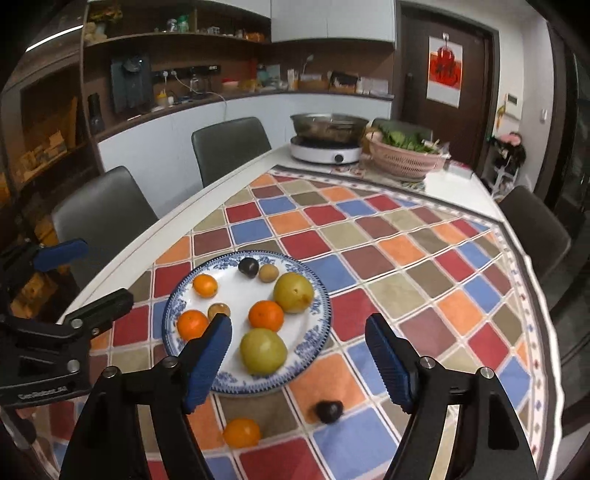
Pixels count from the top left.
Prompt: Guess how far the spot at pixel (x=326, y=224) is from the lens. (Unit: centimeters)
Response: 42.7 cm.

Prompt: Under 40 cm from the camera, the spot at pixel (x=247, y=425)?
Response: Yes.

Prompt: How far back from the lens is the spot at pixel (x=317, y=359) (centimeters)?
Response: 23.2 cm.

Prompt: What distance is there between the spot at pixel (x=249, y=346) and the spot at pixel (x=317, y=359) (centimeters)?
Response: 8.0 cm.

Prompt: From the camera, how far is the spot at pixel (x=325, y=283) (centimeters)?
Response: 31.7 cm.

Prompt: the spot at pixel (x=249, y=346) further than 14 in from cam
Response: No.

